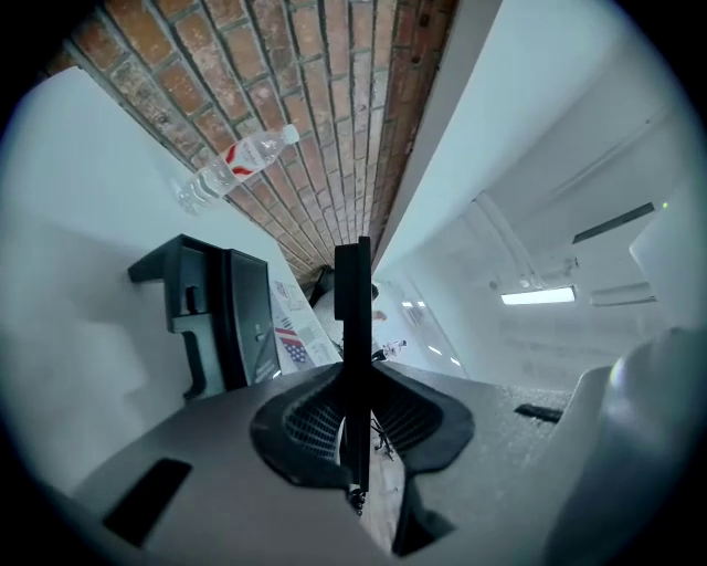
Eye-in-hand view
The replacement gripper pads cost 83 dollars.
From the camera's point of view, is point 473,367 or the point located at 352,299 farther away?
point 473,367
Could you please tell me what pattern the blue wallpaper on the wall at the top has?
The wall at the top isn't covered in blue wallpaper; it is made of reddish-brown bricks.
distance from camera to point 383,174 (meters)?
0.70 meters
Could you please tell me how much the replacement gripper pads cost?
The replacement gripper pads cost 83 dollars.
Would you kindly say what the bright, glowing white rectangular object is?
It appears to be a ceiling light.
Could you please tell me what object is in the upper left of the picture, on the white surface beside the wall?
A plastic bottle
